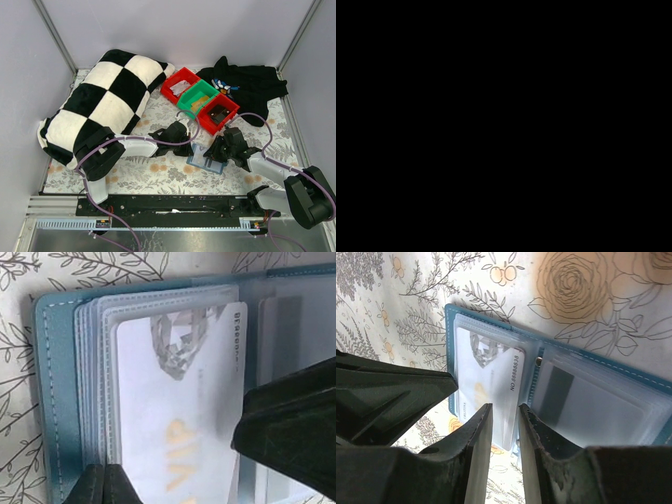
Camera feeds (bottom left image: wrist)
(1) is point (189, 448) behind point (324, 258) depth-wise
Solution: No
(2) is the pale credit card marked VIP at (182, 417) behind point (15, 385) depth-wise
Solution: Yes
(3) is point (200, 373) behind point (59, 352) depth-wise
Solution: Yes
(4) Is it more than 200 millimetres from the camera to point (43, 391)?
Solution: No
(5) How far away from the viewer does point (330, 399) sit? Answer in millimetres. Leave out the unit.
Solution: 145
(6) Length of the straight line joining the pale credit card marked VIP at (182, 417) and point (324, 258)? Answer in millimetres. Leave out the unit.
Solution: 106
